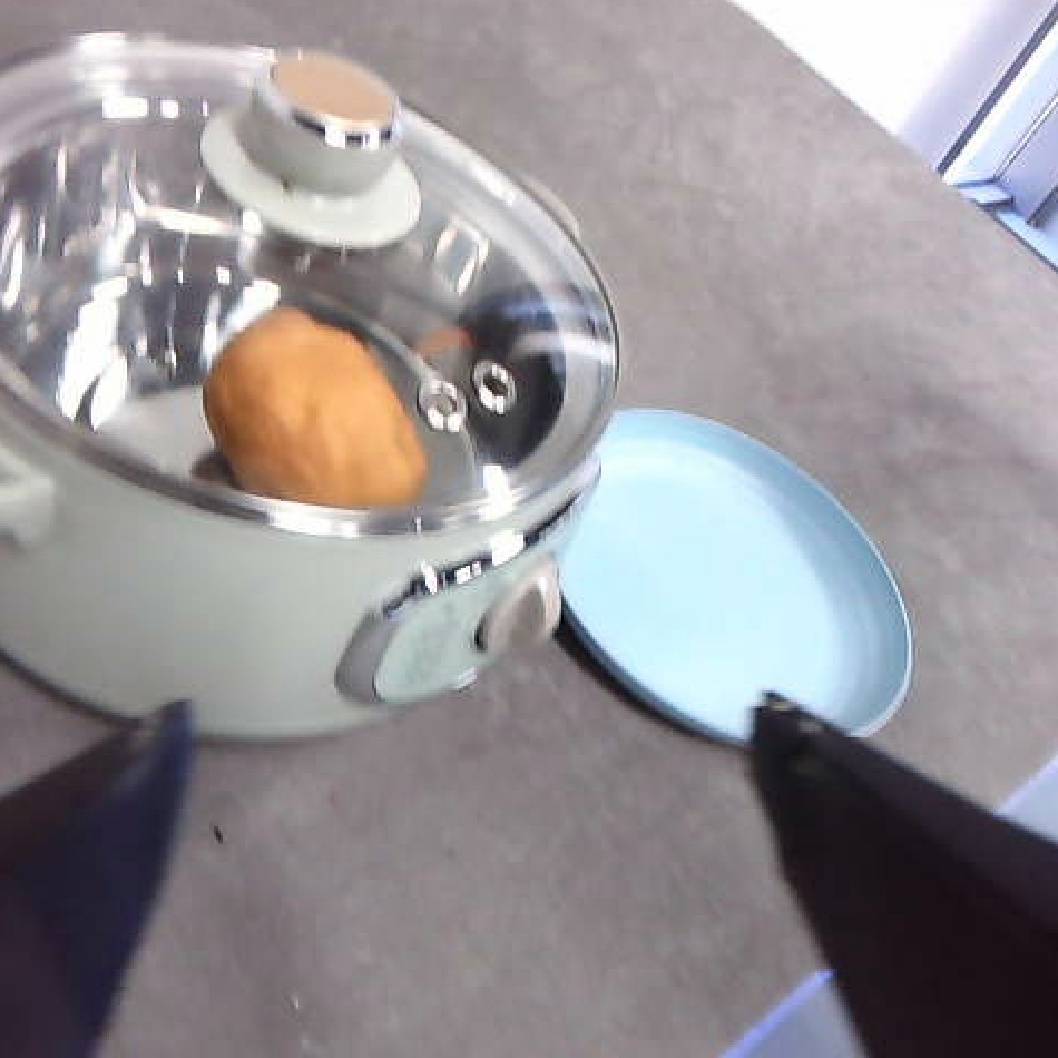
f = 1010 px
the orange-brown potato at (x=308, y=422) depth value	35.6 cm
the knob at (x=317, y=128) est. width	4.4 cm
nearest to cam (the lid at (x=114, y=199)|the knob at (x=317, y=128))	the knob
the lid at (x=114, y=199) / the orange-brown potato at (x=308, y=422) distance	11.7 cm
